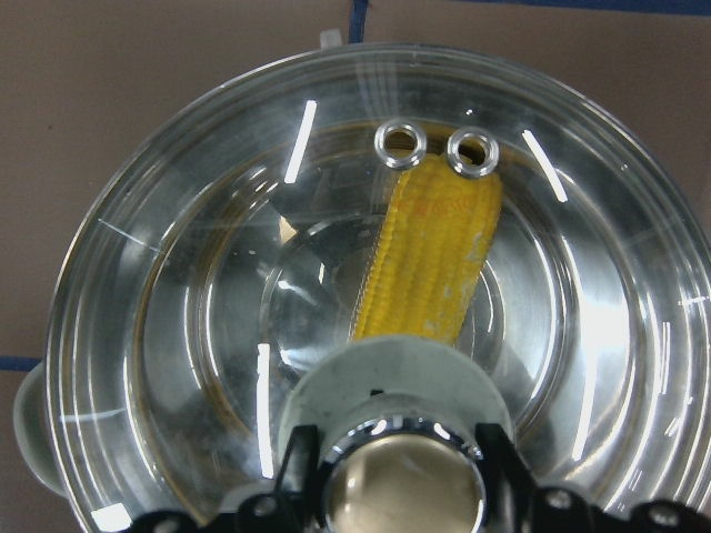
Question: lateral offset of the corn at (442, 215) from the gripper fingers?
Answer: 25 mm right

Question: How far must the end effector move forward until its tips are level with the lid at (216, 269)?
Answer: 88 mm

Question: gripper pushed 100 mm where it points... still short of the corn at (442, 215)?
Answer: no

